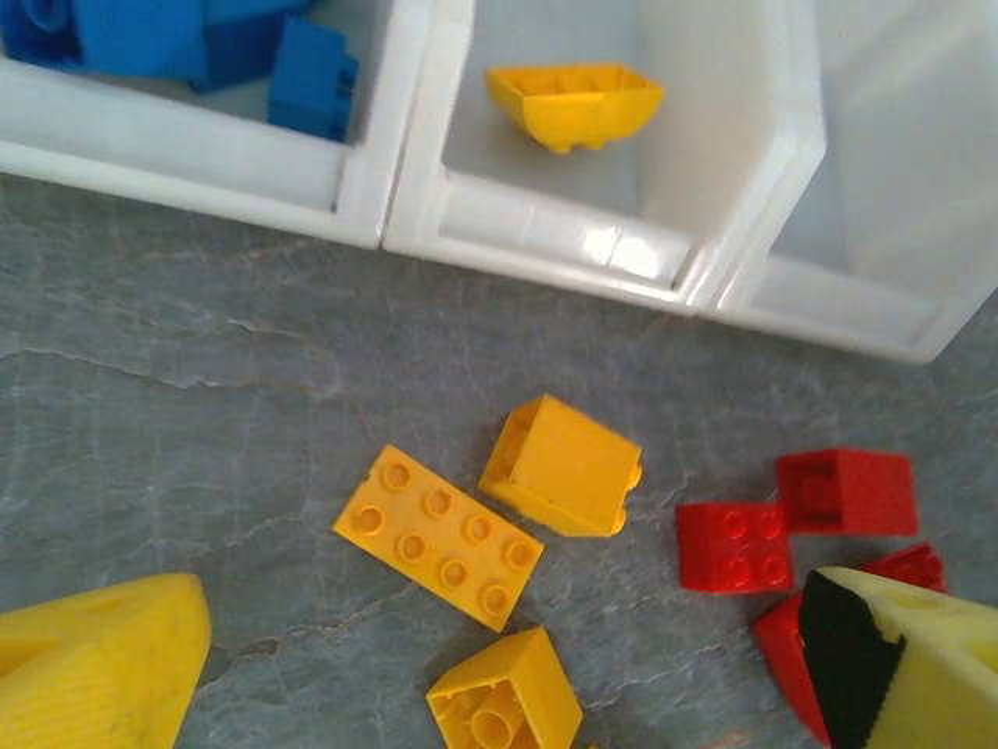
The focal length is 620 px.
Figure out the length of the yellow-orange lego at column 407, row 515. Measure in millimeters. Roughly 63 millimeters at its longest.
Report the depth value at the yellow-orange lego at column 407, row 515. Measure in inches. It's about 7.7 inches away.
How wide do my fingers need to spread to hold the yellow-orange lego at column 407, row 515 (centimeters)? Close to 3.1 centimeters.
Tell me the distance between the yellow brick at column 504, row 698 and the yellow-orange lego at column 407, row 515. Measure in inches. That's roughly 2.4 inches.
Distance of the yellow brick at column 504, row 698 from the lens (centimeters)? Estimated at 18.1 centimeters.
